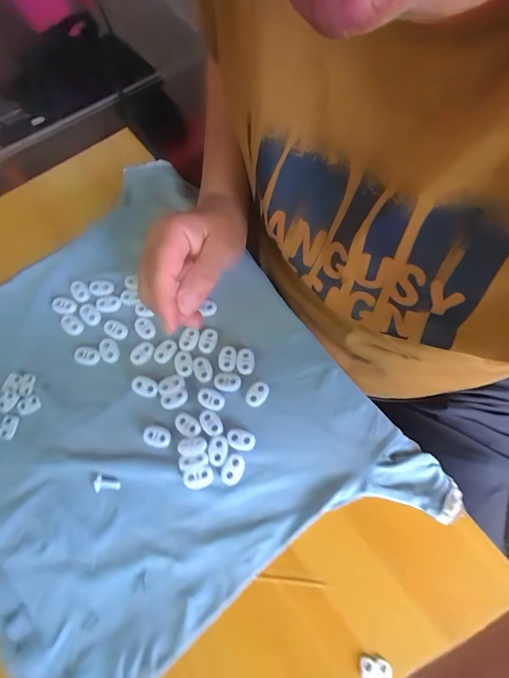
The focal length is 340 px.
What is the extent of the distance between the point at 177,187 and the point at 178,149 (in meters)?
0.158

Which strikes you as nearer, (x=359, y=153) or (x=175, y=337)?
(x=359, y=153)

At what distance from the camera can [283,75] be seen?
199 millimetres

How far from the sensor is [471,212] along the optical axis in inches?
6.86

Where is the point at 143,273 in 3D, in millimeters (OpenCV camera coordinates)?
(-81, -48, 251)

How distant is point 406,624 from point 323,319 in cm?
23.1

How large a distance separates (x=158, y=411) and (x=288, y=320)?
139 mm

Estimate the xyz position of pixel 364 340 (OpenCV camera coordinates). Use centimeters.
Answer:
(9.6, 0.2, 29.8)

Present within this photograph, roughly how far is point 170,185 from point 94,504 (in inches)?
12.22

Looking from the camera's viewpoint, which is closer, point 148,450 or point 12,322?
point 148,450

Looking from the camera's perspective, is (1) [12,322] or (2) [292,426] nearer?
(2) [292,426]

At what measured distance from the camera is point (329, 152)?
215 mm

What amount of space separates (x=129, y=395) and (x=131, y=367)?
0.083 ft

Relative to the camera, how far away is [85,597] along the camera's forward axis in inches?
9.64

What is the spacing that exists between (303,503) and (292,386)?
0.090 metres

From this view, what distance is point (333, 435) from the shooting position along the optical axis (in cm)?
27.3

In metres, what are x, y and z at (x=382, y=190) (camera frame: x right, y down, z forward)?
(0.075, -0.087, 0.201)

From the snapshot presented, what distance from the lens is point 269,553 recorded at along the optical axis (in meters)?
0.246

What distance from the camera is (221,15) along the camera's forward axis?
0.229 m

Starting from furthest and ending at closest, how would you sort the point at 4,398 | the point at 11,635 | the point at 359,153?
1. the point at 4,398
2. the point at 11,635
3. the point at 359,153

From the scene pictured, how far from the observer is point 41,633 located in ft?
0.779

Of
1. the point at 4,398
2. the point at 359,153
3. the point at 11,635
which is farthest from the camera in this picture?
the point at 4,398

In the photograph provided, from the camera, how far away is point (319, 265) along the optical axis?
0.248 meters
